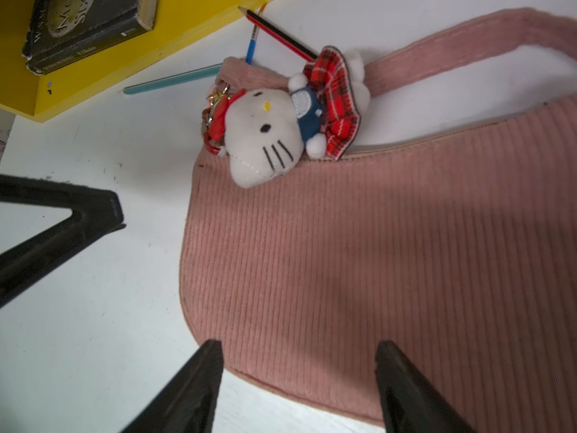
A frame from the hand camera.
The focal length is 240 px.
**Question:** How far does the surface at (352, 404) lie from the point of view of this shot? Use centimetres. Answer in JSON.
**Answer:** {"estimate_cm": 12.1}

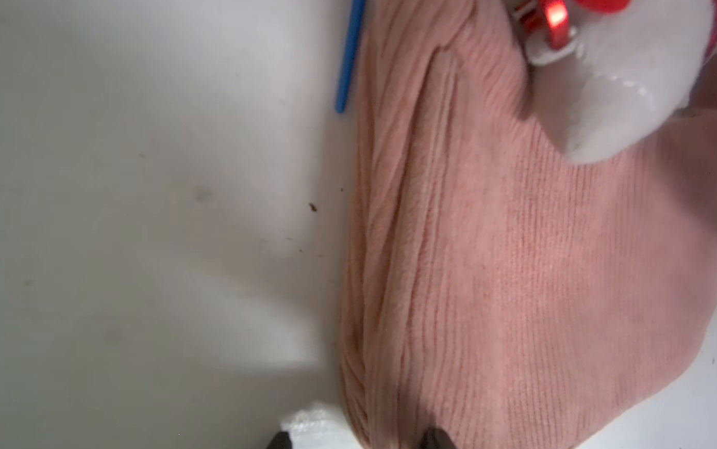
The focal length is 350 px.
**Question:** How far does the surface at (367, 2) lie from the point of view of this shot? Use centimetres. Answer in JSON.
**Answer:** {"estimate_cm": 9.2}

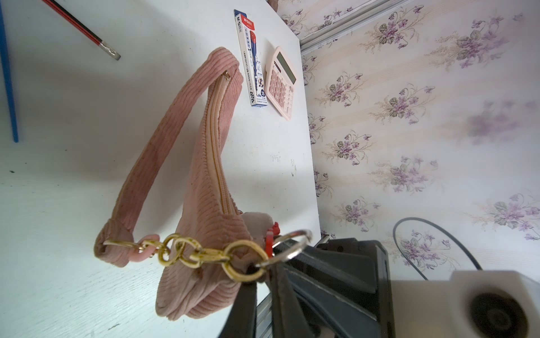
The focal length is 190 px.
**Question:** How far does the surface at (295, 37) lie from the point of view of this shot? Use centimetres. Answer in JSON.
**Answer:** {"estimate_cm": 68.3}

